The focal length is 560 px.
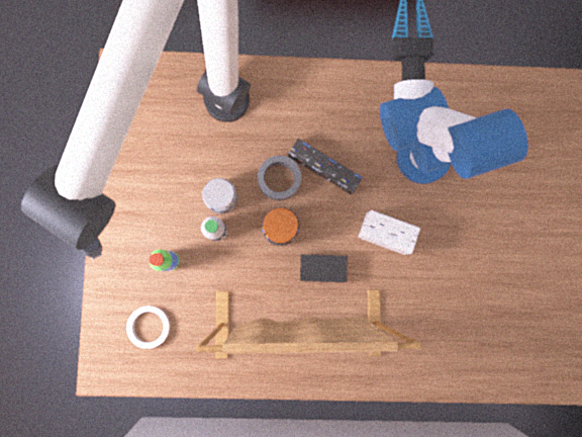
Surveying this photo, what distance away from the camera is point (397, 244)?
1323 mm

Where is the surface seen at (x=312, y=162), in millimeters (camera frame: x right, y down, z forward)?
(53, -137, 1368)

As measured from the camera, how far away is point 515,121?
99.4 centimetres

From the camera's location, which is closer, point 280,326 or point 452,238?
point 280,326

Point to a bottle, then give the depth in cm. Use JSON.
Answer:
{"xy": [214, 229], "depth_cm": 125.3}

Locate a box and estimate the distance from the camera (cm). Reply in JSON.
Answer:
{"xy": [323, 268], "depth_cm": 134.4}

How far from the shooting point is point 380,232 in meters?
1.32

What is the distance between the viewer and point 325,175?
136.6 cm

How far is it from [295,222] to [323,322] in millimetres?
233

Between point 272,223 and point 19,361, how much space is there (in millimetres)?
1367

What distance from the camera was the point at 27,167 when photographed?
7.102 ft

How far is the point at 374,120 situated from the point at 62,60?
141.1 cm

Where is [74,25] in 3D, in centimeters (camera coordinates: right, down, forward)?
(-86.0, -76.4, 222.3)

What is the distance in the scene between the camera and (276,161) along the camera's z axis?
136.0 centimetres

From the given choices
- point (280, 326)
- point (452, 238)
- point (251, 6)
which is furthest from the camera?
point (251, 6)

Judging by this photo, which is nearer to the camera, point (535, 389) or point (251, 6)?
point (535, 389)

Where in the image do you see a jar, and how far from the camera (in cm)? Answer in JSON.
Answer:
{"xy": [280, 227], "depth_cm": 127.7}

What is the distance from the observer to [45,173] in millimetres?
790

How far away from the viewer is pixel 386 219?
1.33m

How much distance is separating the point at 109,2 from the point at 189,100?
1100 mm
